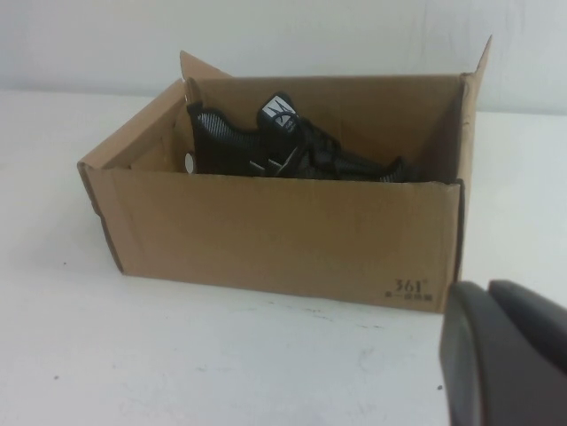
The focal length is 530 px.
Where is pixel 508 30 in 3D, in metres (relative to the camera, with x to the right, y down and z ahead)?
(0.295, -0.238, 0.681)

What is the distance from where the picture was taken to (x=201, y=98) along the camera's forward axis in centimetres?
62.9

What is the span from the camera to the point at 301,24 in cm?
78.5

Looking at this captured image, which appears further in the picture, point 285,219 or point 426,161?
point 426,161

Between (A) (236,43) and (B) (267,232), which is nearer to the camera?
(B) (267,232)

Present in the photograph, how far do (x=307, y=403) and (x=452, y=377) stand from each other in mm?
292

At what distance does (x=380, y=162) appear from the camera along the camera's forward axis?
1.994ft

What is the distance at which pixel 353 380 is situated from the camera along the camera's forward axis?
39.8 cm

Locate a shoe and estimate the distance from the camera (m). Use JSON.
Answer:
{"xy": [258, 146], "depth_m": 0.562}

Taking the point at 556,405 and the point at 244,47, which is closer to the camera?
the point at 556,405

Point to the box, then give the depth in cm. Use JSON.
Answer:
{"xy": [283, 240], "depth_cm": 44.2}

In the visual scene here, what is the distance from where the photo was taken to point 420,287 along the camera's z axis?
0.429 m

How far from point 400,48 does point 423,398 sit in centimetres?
52.5

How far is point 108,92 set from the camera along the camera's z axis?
3.353ft

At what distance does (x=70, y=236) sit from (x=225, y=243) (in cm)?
24.0

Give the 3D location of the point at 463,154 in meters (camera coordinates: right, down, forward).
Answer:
(0.137, -0.047, 0.392)

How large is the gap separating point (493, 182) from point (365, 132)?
153 millimetres

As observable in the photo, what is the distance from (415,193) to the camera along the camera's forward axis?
377mm

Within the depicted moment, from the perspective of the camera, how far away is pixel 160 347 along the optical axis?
1.474 feet
